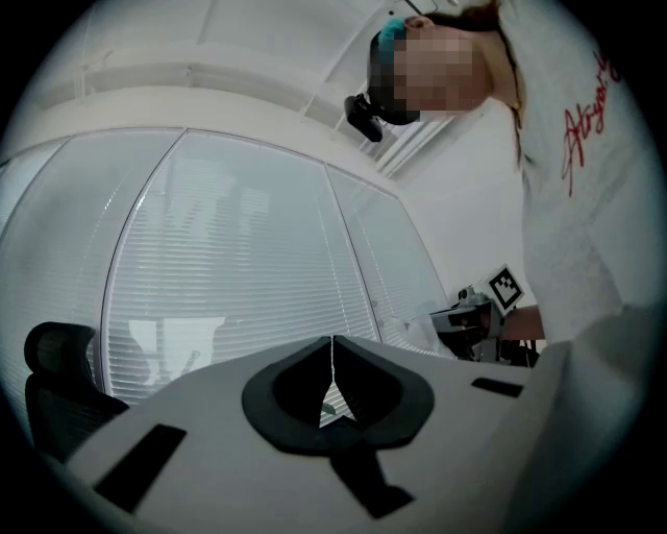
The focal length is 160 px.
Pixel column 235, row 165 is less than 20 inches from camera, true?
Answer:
No.
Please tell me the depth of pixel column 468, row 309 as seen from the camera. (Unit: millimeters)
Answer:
195
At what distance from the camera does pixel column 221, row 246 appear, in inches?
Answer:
21.0
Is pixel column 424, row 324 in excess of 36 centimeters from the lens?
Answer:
No.
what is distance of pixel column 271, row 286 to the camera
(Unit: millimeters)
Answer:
585
